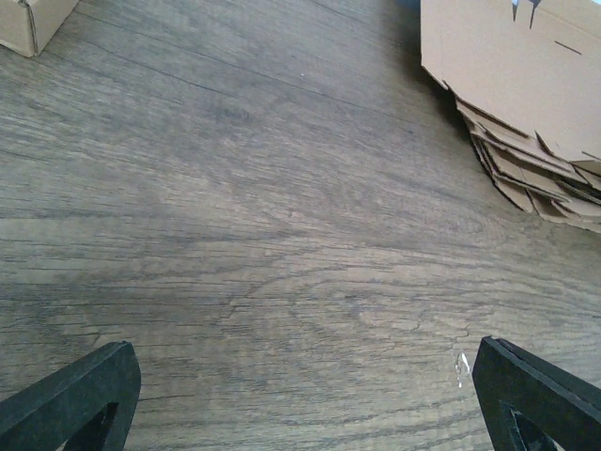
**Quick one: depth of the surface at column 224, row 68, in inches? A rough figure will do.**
11 in

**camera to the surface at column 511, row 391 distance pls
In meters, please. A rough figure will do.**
0.08 m

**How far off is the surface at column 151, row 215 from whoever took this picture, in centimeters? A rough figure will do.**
19 cm

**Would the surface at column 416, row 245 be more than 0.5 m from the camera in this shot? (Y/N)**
N

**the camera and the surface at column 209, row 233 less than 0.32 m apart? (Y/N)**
Y

